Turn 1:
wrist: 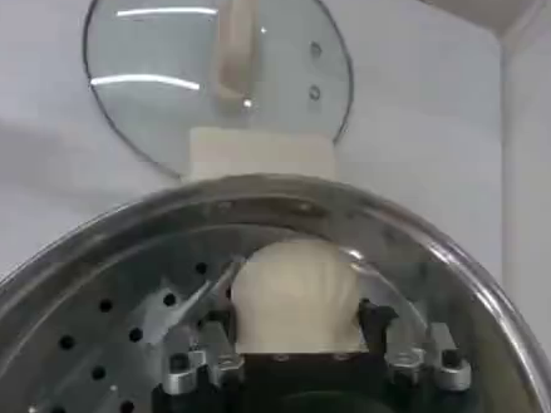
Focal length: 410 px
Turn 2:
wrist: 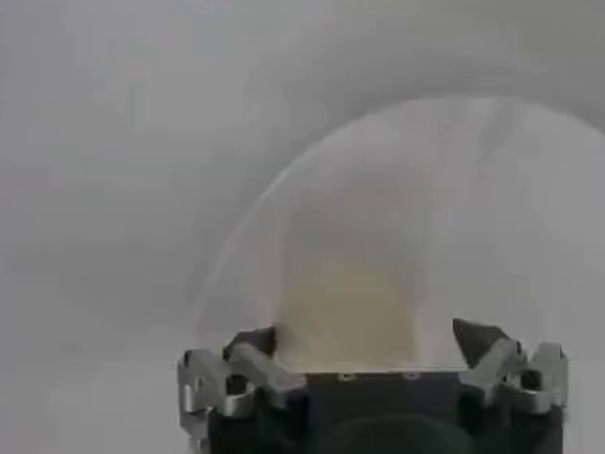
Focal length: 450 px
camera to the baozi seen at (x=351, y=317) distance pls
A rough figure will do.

24 cm

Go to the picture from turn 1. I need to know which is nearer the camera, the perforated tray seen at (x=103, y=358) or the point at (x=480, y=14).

The perforated tray seen at (x=103, y=358)

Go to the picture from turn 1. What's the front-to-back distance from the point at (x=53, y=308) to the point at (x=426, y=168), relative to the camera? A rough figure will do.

28 cm

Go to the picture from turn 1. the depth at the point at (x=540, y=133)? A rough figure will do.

49 cm

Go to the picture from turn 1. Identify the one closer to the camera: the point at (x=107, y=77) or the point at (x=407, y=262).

The point at (x=407, y=262)

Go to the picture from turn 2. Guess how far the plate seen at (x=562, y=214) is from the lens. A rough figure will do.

24 cm

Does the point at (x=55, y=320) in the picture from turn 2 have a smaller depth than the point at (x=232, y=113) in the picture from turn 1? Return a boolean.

True

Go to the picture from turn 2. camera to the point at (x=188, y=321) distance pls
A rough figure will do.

23 cm

